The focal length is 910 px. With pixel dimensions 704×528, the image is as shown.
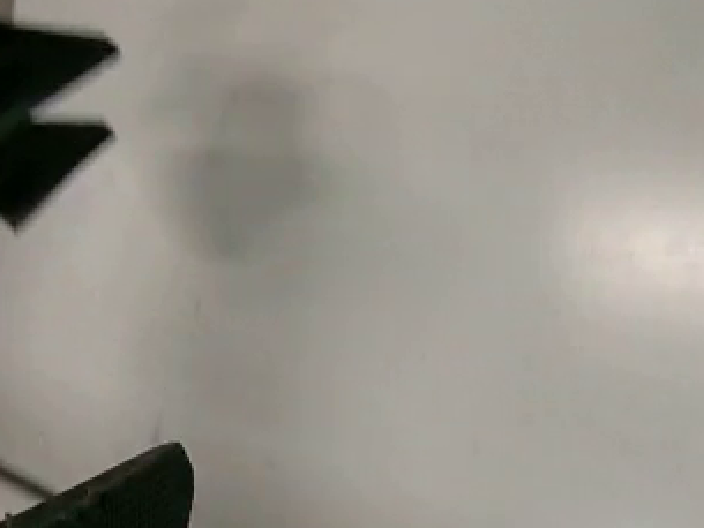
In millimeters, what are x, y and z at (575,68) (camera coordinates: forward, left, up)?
(401, -100, 87)

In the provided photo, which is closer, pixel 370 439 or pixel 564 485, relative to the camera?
pixel 564 485

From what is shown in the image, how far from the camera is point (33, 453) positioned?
76.4 centimetres

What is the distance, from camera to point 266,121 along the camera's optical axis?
1.847ft

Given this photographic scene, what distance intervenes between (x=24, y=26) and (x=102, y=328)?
277 mm

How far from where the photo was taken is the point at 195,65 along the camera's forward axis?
621 mm

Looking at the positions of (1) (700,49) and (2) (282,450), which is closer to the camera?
(1) (700,49)

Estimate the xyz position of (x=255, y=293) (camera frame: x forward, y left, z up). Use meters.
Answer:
(0.562, 0.057, -0.019)

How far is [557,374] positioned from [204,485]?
0.284 metres

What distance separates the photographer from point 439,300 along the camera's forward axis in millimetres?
452

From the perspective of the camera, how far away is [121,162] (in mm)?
683

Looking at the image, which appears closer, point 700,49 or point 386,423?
point 700,49

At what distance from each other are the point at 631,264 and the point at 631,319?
2.3 centimetres

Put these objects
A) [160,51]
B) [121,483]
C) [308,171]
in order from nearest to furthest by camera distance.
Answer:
[121,483] < [308,171] < [160,51]

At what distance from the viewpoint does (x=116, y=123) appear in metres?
0.690

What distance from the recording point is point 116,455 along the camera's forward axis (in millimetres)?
670

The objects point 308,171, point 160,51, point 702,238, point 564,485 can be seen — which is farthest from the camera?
point 160,51

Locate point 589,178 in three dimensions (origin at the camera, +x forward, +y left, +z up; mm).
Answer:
(392, -104, 38)

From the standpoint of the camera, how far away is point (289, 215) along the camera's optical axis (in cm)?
54.2

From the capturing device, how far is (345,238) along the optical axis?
506 millimetres

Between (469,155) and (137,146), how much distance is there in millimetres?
304

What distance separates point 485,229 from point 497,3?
10.8 cm

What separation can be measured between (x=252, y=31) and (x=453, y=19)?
16.3 centimetres
